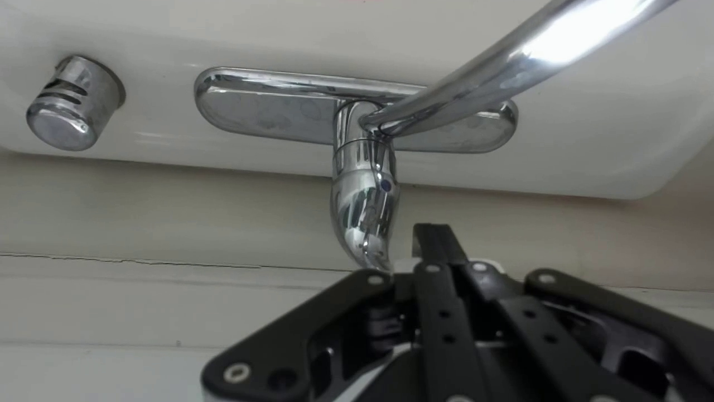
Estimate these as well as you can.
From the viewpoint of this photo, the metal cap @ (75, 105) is 28cm away.
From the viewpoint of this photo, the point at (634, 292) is 41cm away.
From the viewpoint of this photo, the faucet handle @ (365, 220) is 24cm away.
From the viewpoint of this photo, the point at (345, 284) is 12cm away.
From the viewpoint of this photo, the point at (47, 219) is 36cm away.
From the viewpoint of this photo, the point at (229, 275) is 36cm away.
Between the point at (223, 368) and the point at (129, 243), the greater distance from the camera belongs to the point at (129, 243).
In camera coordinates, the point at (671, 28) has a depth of 29cm.
